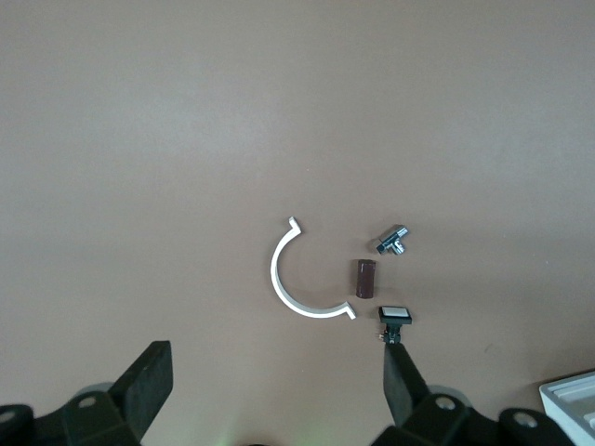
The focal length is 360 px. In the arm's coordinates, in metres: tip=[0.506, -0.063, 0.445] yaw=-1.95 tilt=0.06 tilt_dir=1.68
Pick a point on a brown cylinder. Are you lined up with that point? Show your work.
Brown cylinder: at (366, 267)
Where the gripper would land: (309, 232)
Offset right in the picture ~ 0.094 m
Offset up in the picture ~ -0.056 m
Picture right, in the arm's axes = (cos(yaw), sin(yaw)) = (cos(-1.95), sin(-1.95)) = (-0.370, -0.929)
Picture up, in the arm's axes = (-sin(yaw), cos(yaw)) = (0.929, -0.370)
Move = offset right * picture right + offset up * picture up = 0.094 * (-0.370, -0.929) + (-0.056) * (0.929, -0.370) = (-0.087, -0.067) m
New position = tip + move = (0.506, -0.063) + (-0.087, -0.067) = (0.419, -0.130) m
Distance to move = sqrt((-0.087)**2 + (-0.067)**2) = 0.110 m
Lined up (within 0.02 m)? 0.110 >= 0.02, so no
